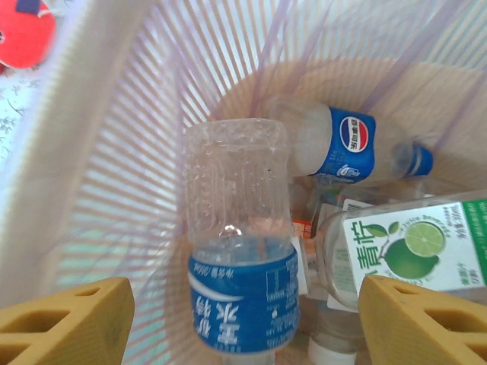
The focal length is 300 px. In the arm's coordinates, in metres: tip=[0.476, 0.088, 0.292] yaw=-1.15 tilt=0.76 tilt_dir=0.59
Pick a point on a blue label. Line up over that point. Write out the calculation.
Blue label: pixel (243, 280)
Going straight down, the gripper lands at: (264, 283)
Gap right in the image ≈ -0.009 m
Gap up in the image ≈ 0.001 m
Image right, in the arm's axes = (cos(yaw), sin(yaw)) = (cos(-1.15), sin(-1.15)) = (0.408, -0.913)
Image up, in the arm's axes = (-sin(yaw), cos(yaw)) = (0.913, 0.408)
Move = gap right × image right + gap up × image up = -0.009 × (0.408, -0.913) + 0.001 × (0.913, 0.408) = (-0.003, 0.009) m
Target = tip + move = (0.476, 0.088) + (-0.003, 0.009) = (0.473, 0.097) m
Length of the move = √((-0.003)² + 0.009²) = 0.009 m
Lined up before the move (within 0.02 m)? 0.009 < 0.02, so yes
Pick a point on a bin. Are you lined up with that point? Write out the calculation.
Bin: pixel (99, 175)
Going straight down, the gripper lands at: (264, 283)
Gap right in the image ≈ -0.052 m
Gap up in the image ≈ 0.039 m
Image right, in the arm's axes = (cos(yaw), sin(yaw)) = (cos(-1.15), sin(-1.15)) = (0.408, -0.913)
Image up, in the arm's axes = (-sin(yaw), cos(yaw)) = (0.913, 0.408)
Move = gap right × image right + gap up × image up = -0.052 × (0.408, -0.913) + 0.039 × (0.913, 0.408) = (0.014, 0.063) m
Target = tip + move = (0.476, 0.088) + (0.014, 0.063) = (0.490, 0.151) m
Length of the move = √(0.014² + 0.063²) = 0.065 m
Lined up (within 0.02 m)? 0.065 ≥ 0.02, so no
